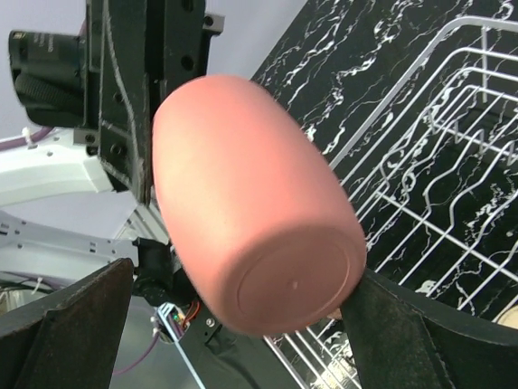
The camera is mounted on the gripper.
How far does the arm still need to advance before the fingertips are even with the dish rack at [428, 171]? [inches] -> 10.2 inches
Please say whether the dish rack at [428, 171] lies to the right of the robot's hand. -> Yes
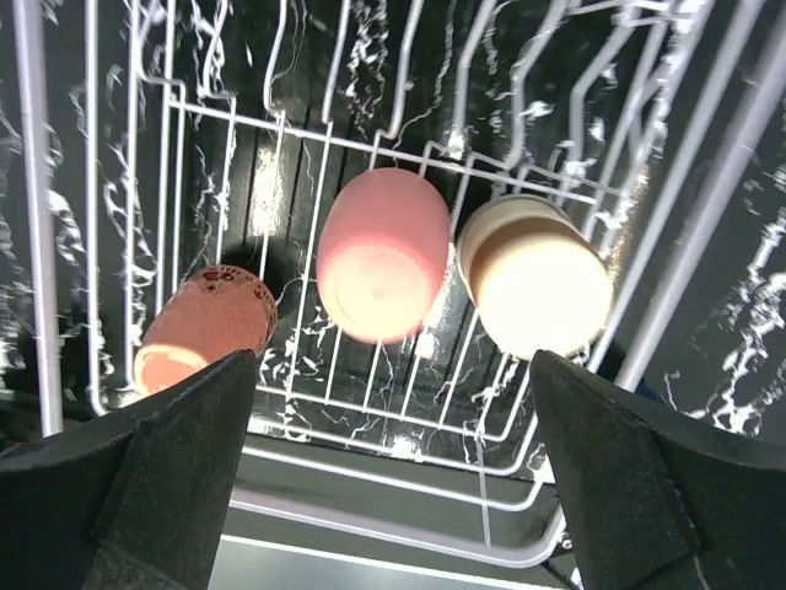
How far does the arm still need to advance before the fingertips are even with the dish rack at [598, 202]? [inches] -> 6.9 inches
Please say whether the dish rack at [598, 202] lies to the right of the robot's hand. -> Yes
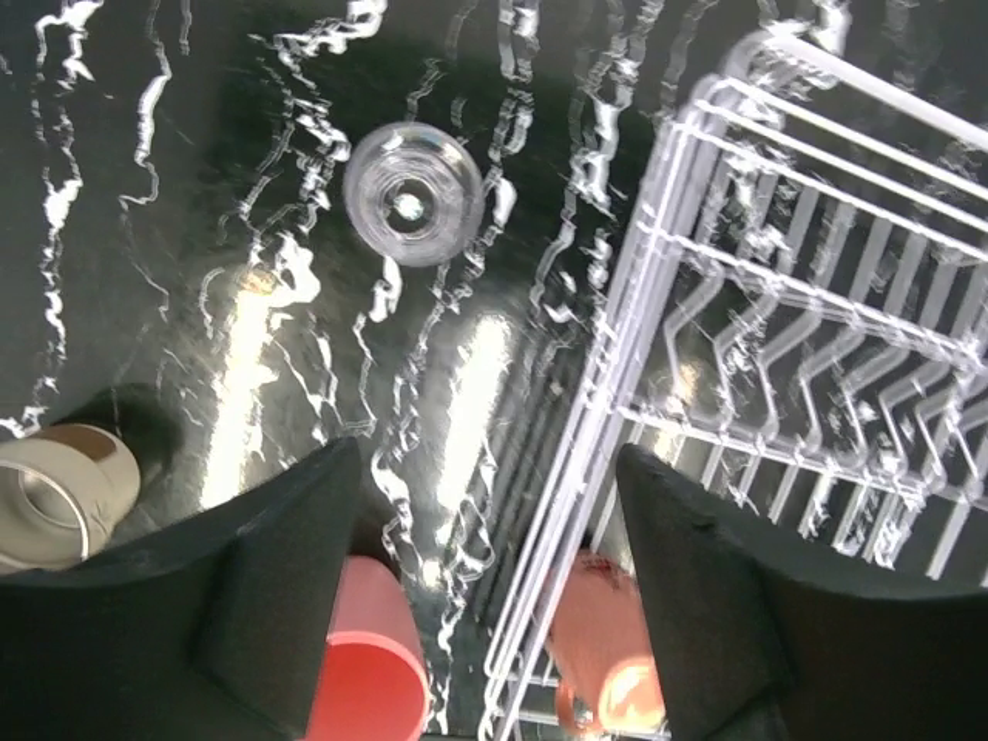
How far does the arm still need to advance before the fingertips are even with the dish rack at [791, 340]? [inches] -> 8.1 inches
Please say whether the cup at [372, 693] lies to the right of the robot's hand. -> No
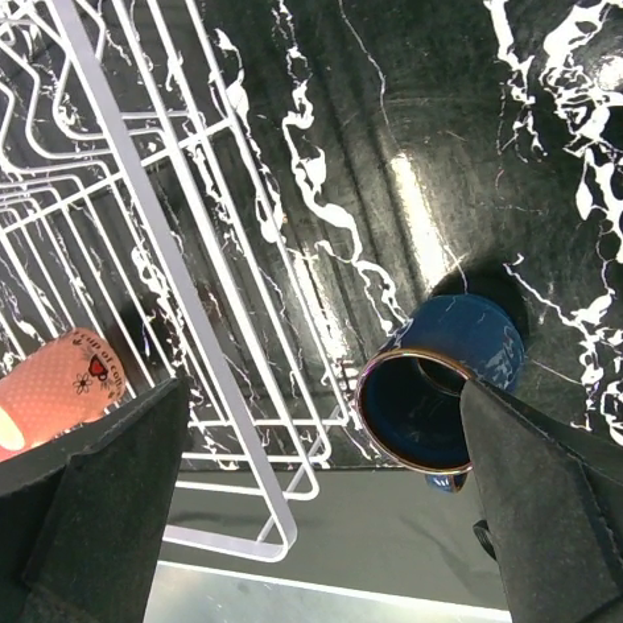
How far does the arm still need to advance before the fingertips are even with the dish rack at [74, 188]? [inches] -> 9.9 inches
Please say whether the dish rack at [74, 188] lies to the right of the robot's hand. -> No
